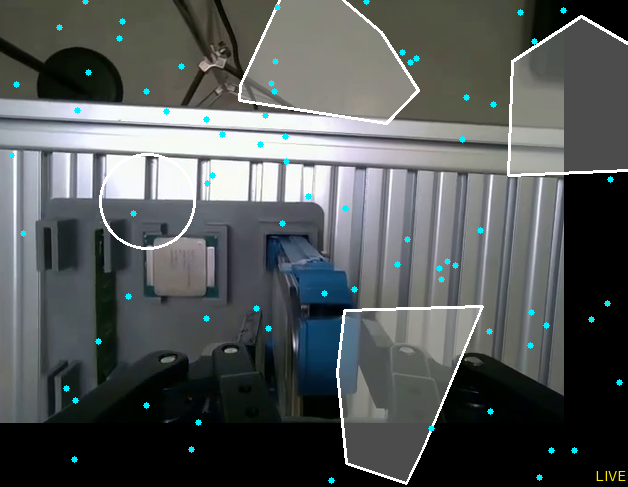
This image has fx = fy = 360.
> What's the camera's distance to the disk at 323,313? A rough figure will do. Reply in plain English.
Somewhere near 12 centimetres.
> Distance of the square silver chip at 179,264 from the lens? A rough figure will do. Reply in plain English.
Roughly 25 centimetres.
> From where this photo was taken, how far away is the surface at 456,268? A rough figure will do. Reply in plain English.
Looks like 28 centimetres.
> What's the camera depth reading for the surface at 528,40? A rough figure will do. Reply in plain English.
110 centimetres or so.
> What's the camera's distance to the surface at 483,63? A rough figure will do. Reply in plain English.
110 centimetres, roughly.
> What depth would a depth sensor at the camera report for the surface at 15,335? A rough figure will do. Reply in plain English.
Close to 28 centimetres.
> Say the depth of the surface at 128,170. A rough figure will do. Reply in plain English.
It's 27 centimetres away.
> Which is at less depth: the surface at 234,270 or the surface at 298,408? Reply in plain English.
Going with the surface at 298,408.
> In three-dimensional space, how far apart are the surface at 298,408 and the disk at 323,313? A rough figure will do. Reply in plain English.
About 3 centimetres.
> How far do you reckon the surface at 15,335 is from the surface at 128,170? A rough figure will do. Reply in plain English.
~16 centimetres
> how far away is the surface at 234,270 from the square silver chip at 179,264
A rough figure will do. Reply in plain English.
4 centimetres or so.
